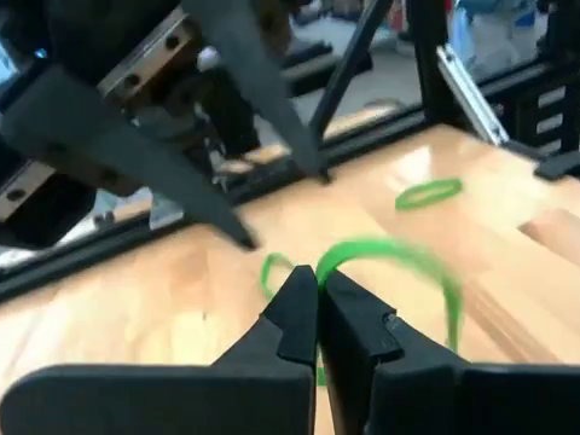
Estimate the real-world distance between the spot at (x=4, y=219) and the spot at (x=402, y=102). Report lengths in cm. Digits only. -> 61.1
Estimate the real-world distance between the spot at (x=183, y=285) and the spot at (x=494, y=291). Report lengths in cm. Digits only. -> 30.7
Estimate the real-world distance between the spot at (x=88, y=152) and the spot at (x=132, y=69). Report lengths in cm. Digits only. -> 3.7
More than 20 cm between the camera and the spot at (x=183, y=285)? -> Yes.
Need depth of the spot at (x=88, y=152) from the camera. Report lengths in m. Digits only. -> 0.121
